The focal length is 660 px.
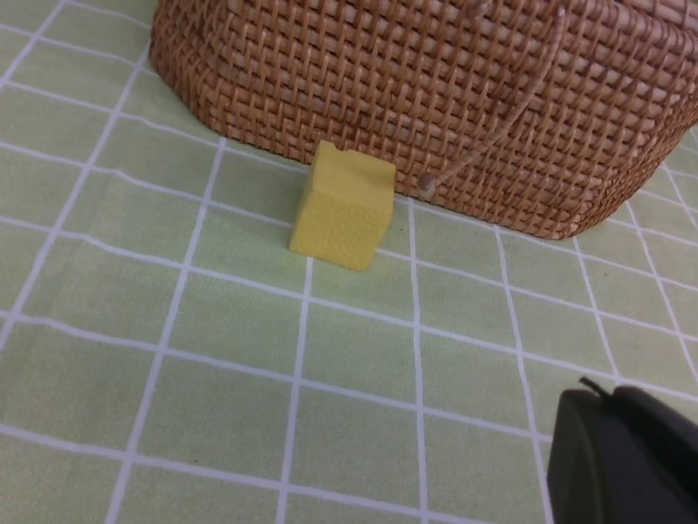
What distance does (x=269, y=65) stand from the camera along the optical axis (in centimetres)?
28.1

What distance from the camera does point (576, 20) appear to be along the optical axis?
0.25 meters

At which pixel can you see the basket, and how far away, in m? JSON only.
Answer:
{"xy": [458, 95], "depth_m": 0.278}

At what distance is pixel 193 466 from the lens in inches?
7.63

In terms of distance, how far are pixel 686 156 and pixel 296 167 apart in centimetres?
34.4

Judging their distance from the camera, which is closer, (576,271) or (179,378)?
(179,378)

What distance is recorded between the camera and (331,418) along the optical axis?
8.79 inches

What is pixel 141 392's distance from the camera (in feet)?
0.67

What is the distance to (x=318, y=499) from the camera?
202mm

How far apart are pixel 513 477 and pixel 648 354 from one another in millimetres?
123

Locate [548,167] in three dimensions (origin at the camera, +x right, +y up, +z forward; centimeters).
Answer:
(9.1, 4.3, 30.2)

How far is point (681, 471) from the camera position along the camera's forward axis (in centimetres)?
9.0

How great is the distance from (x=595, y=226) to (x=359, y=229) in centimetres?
18.5

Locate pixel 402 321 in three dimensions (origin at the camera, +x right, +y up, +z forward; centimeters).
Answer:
(2.2, -2.4, 26.9)

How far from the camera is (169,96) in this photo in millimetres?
309

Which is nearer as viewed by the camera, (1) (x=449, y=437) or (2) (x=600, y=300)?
(1) (x=449, y=437)

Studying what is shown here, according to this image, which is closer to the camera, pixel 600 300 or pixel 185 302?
pixel 185 302

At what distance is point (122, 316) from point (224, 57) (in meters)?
0.12
